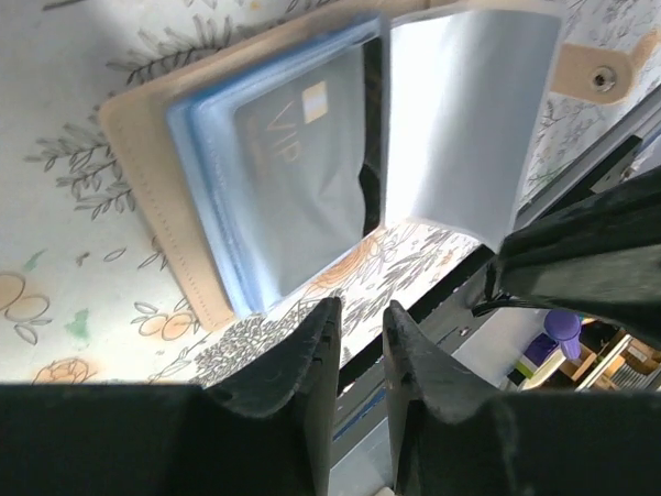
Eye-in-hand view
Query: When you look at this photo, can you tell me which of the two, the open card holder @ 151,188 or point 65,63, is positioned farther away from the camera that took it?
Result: Of the open card holder @ 151,188 and point 65,63, the one farther from the camera is the open card holder @ 151,188.
